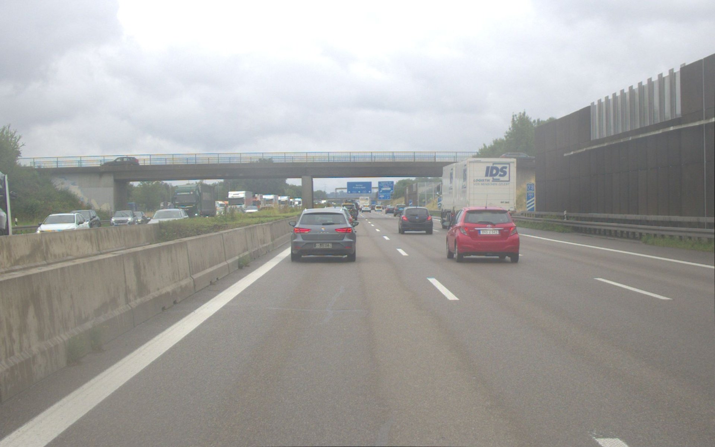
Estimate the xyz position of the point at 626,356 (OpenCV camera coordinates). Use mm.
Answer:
(2742, 1378, 12901)

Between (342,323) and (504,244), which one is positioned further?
(504,244)

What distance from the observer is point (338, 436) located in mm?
8362

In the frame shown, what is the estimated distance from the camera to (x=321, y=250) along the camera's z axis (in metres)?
32.0

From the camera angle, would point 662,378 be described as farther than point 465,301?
No

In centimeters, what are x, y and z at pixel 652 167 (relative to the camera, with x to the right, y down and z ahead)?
(1421, -244, 6083)

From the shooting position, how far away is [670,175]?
57.0 meters

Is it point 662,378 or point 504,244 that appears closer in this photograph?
point 662,378

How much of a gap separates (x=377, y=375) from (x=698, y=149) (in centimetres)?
4349

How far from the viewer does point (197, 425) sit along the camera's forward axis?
8.72 metres

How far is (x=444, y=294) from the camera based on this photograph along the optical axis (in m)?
21.4

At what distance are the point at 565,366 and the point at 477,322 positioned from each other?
15.0 feet

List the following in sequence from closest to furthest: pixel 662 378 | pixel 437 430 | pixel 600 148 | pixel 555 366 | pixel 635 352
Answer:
pixel 437 430, pixel 662 378, pixel 555 366, pixel 635 352, pixel 600 148

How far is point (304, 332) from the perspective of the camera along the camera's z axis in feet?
49.6

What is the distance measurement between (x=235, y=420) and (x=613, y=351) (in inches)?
221

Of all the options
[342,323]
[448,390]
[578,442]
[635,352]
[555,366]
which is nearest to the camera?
[578,442]

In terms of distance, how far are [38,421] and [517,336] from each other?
7.22 m

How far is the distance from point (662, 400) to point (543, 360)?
8.86ft

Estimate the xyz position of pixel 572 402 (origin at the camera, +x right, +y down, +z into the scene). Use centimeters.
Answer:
(167, 140, 980)

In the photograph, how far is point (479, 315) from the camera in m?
17.5

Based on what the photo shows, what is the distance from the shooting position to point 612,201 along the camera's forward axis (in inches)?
2766

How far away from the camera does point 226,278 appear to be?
24.3 meters

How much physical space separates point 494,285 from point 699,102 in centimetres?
3109
